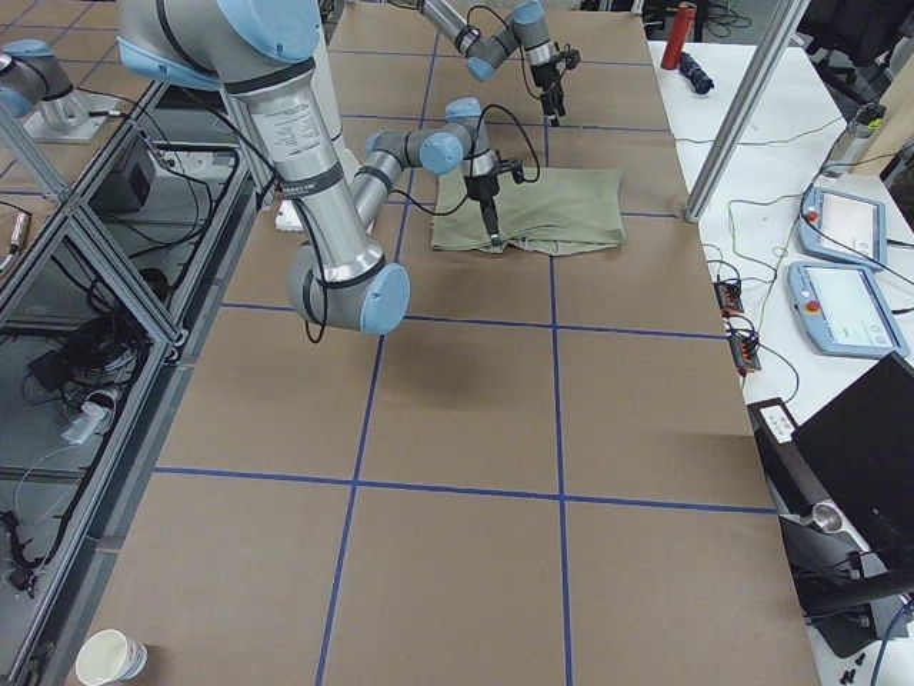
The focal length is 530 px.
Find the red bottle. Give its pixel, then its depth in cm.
(683, 25), 195.3 cm
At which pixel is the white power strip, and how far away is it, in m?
(92, 415), 1.846 m
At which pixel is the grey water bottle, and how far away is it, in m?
(853, 145), 1.601 m
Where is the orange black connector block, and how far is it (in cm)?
(729, 292), 138.2 cm
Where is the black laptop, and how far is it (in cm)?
(861, 445), 86.9 cm
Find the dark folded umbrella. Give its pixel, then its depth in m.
(701, 82), 1.969 m
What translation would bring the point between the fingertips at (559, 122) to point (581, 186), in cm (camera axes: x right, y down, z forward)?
5.7, 20.2, -4.2
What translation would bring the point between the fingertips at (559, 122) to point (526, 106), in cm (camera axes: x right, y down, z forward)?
-6.9, -13.7, 20.9
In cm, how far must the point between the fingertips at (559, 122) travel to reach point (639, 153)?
27.6
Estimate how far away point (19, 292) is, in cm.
138.5
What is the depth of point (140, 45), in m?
0.63
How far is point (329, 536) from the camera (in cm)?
96.7
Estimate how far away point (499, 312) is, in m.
1.26
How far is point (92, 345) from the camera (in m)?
2.03
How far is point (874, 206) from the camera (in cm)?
160.7
